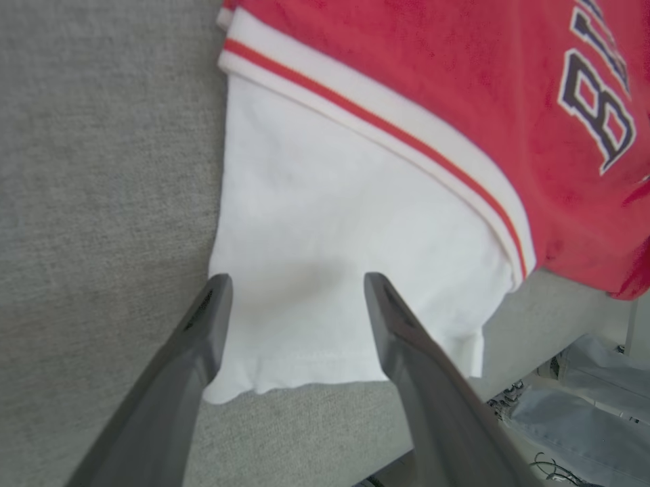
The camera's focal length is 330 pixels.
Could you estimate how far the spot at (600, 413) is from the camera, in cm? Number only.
66.8
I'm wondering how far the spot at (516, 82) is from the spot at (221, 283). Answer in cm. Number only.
14.0
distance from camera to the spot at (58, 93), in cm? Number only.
8.4
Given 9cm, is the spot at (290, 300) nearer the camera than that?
No.
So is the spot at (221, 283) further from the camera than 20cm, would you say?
No.
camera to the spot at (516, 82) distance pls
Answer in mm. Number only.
139
